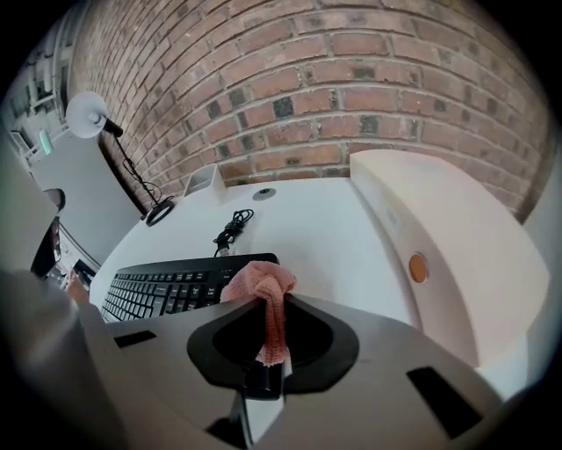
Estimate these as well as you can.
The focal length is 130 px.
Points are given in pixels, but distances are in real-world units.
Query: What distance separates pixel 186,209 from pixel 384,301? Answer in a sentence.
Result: Measured point to point, pixel 186,209 and pixel 384,301 are 20.0in apart.
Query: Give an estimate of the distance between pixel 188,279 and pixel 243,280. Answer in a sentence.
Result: The distance of pixel 188,279 from pixel 243,280 is about 3.7in.
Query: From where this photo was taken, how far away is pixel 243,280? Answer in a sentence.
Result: Looking through the camera, pixel 243,280 is about 4.5in away.
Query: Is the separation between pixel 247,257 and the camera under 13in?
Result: Yes.
